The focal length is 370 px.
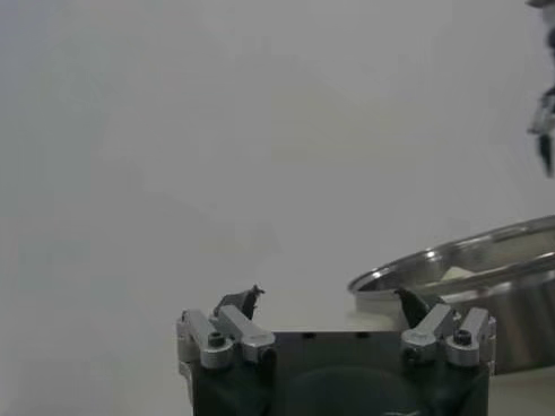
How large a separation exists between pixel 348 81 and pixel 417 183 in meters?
0.265

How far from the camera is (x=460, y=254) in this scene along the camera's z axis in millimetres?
473

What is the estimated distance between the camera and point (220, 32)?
0.767 meters

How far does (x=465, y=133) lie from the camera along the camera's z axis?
81.5cm

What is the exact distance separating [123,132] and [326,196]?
398mm

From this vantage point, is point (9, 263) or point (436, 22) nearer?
point (9, 263)

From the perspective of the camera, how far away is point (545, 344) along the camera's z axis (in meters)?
0.225

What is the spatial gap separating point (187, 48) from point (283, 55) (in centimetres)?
19.2

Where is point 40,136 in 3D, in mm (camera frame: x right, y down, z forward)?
(-411, -125, 680)

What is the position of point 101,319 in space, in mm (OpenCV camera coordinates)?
(-299, 190, 657)

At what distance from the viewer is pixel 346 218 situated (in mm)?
749

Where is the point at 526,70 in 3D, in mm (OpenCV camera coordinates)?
(615, -340, 864)

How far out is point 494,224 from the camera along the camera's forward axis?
790mm

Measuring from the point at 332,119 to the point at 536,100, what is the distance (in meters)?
0.531

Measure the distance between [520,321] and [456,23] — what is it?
852mm

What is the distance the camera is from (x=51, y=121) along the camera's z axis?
685 millimetres

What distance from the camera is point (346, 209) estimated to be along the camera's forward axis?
0.751 meters

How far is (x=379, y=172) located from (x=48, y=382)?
2.306 feet

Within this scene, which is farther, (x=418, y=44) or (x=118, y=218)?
(x=418, y=44)

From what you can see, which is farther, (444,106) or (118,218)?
(444,106)

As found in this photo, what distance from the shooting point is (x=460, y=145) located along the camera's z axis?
0.809 meters
